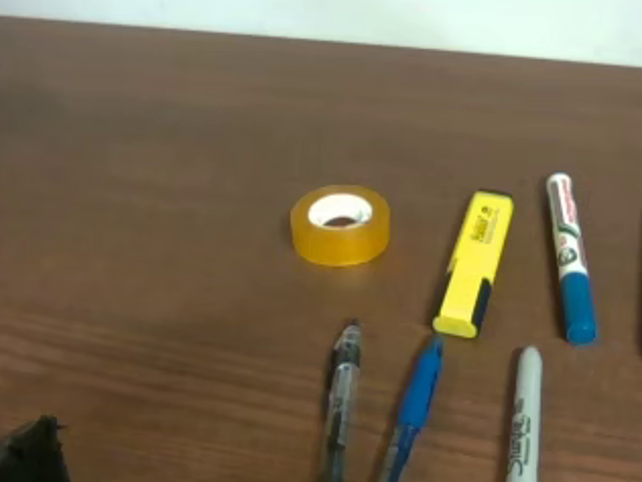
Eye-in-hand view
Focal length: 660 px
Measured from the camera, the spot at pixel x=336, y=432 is 0.28 metres away.
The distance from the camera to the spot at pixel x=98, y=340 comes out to 0.34 metres.
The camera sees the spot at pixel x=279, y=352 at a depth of 0.32 metres.
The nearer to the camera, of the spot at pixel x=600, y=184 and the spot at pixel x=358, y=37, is the spot at pixel x=600, y=184.
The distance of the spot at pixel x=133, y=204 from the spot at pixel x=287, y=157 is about 0.11 metres.
